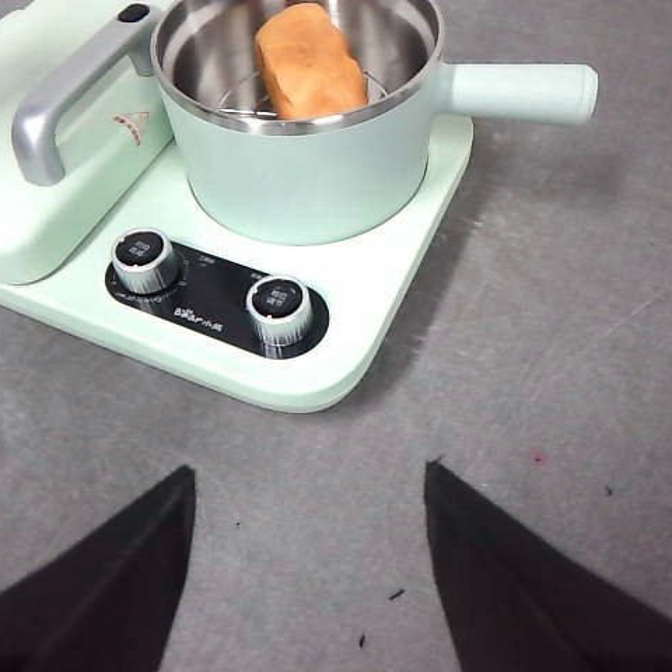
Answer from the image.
Robot self-check: advance 60 cm in gripper direction; still short of the orange-brown potato located at (310, 60)?
=> no
